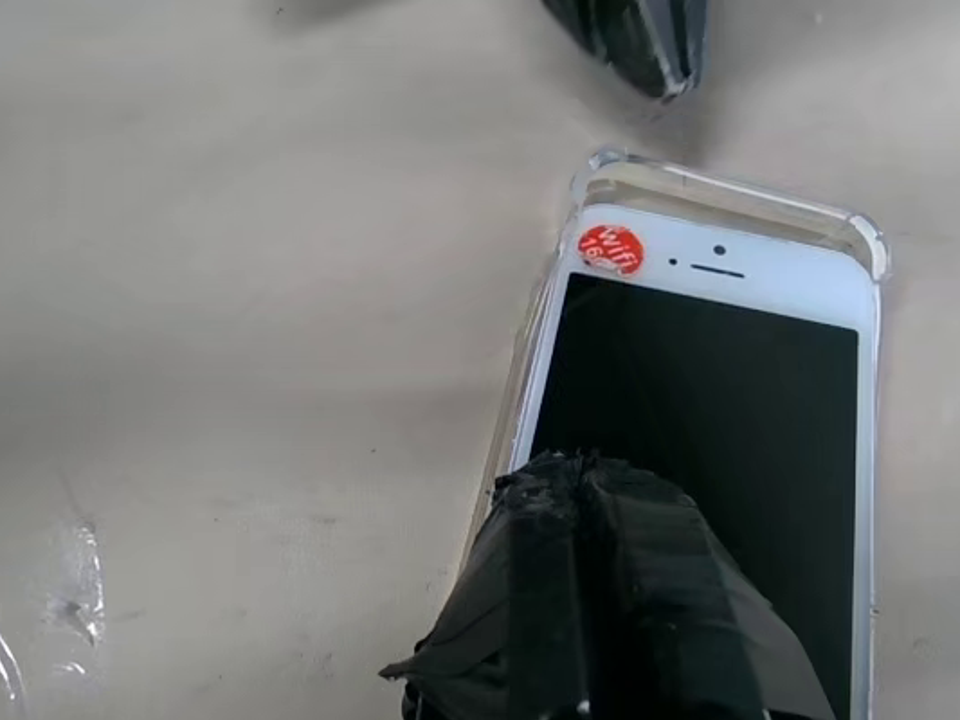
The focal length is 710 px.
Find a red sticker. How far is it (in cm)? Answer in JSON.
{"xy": [609, 245], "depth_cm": 12.0}
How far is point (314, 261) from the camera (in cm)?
12.4
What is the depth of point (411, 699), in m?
0.07
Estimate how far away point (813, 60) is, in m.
0.14
